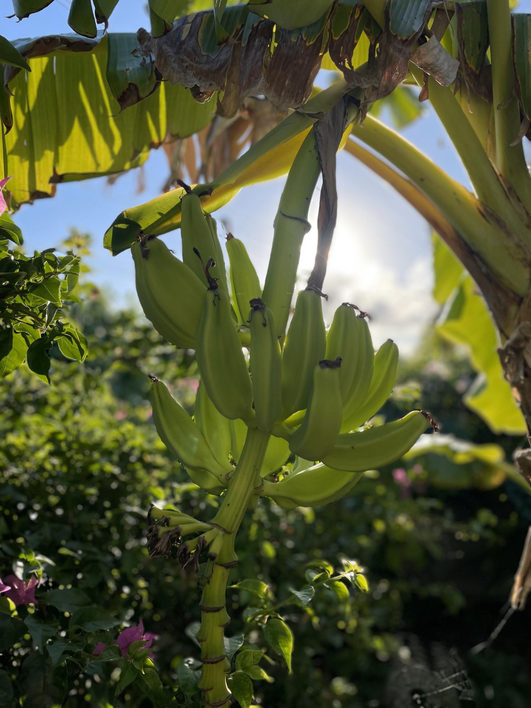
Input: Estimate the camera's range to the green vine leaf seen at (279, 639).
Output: 83.3 cm.
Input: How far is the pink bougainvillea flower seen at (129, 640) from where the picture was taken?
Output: 81.5 cm.
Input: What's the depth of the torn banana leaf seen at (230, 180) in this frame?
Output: 80.9 cm.
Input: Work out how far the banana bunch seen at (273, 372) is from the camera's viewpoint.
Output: 73.1 cm.
